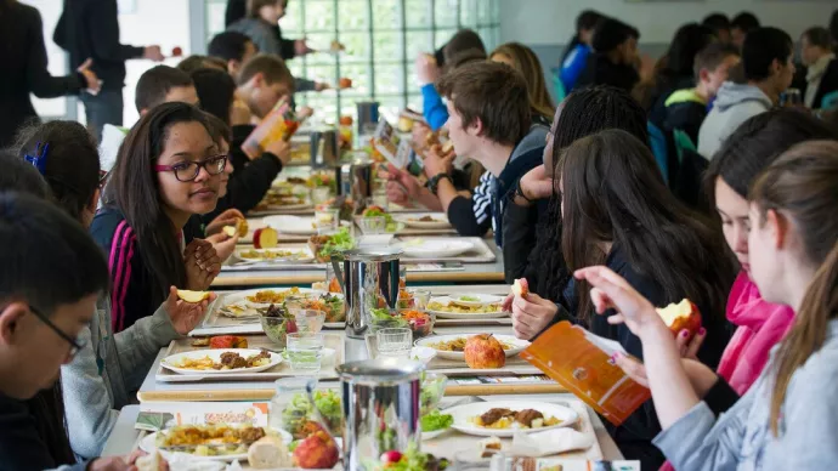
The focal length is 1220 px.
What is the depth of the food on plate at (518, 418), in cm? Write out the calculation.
Edge pixels: (474, 420), (561, 420)
True size: about 16.0 cm
Apparent size = 561 - 474 = 87 px
Depth = focal length * true size / apparent size = 1220 * 16.0 / 87 = 224.4 cm
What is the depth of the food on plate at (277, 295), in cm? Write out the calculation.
Edge pixels: (246, 298), (301, 293)
True size: about 15.9 cm
Apparent size = sqrt((301 - 246)^2 + (298 - 293)^2) = 55 px
Depth = focal length * true size / apparent size = 1220 * 15.9 / 55 = 352.7 cm
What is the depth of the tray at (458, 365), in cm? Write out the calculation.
Edge pixels: (412, 347), (525, 347)
True size: about 24.6 cm
Apparent size = 525 - 412 = 113 px
Depth = focal length * true size / apparent size = 1220 * 24.6 / 113 = 265.6 cm
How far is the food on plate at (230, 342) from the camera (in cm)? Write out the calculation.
Edge pixels: (209, 342), (247, 341)
True size: about 9.2 cm
Apparent size = sqrt((247 - 209)^2 + (342 - 341)^2) = 38 px
Depth = focal length * true size / apparent size = 1220 * 9.2 / 38 = 295.4 cm
